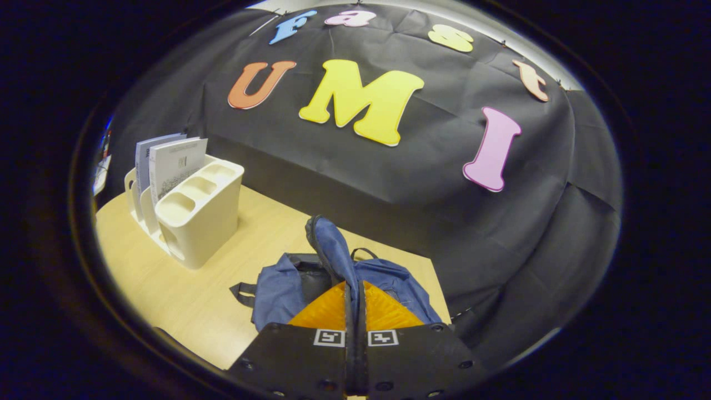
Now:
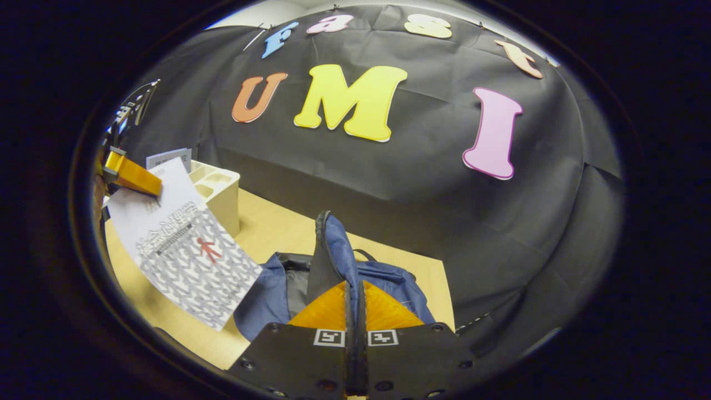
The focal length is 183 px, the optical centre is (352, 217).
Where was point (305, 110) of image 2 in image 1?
[313, 104]
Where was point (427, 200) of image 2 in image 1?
[426, 204]
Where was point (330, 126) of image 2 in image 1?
[338, 124]
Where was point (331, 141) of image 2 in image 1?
[338, 139]
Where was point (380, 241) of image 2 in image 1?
[377, 240]
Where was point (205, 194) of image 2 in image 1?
[205, 189]
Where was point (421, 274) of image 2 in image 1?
[415, 271]
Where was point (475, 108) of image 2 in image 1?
[480, 125]
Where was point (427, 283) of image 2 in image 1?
[422, 279]
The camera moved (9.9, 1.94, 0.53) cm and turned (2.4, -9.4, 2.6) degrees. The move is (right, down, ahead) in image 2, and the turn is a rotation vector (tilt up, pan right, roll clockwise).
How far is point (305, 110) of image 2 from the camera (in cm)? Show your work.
In image 1: (313, 104)
Lens distortion: too large to triangulate
Depth by eye: about 51.8 cm
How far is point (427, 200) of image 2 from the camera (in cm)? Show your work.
In image 1: (426, 204)
Lens distortion: small
Without the rotation = (426, 204) rotated by (-2.4, 9.4, -2.6) degrees = (463, 207)
Shift in x = 463 - 427 = 36 px
Pixels from centre = 463 - 352 = 111 px
Depth = (focal length * move right - pixels from centre * move ahead) / shift = (183 * 9.9 - 111 * 0.53) / 36 = (1811.7 - 58.83) / 36 = 1752.87 / 36 = 48.7 cm
